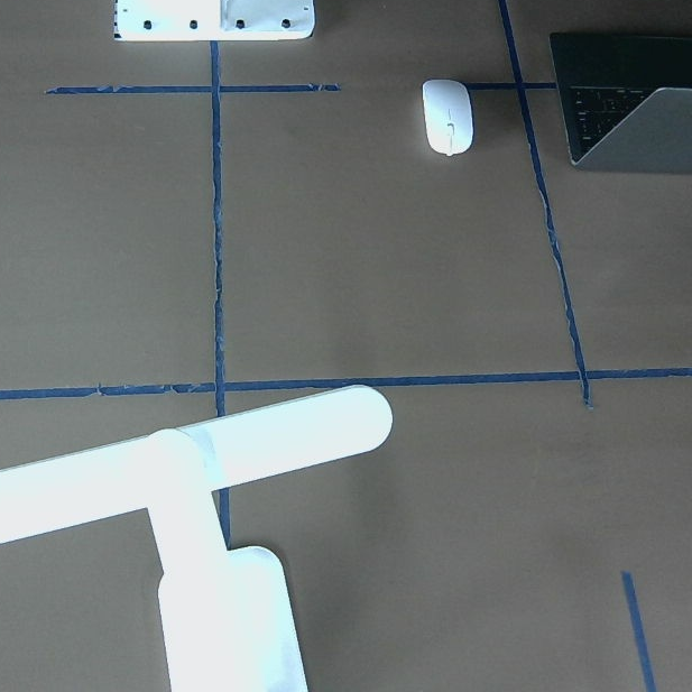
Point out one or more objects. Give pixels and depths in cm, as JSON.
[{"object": "white desk lamp", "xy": [227, 618], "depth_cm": 42.0}, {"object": "white computer mouse", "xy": [446, 103], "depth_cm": 97.5}, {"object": "grey laptop", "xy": [652, 104], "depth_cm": 78.9}]
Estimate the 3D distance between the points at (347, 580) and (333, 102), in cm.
58.0
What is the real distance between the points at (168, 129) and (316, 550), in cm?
53.0
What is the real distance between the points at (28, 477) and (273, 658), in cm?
36.2
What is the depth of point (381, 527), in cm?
78.2
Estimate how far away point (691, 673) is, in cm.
74.0
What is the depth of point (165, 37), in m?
1.019
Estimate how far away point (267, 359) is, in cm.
85.0
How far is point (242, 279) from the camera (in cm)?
88.7
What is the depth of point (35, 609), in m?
0.739
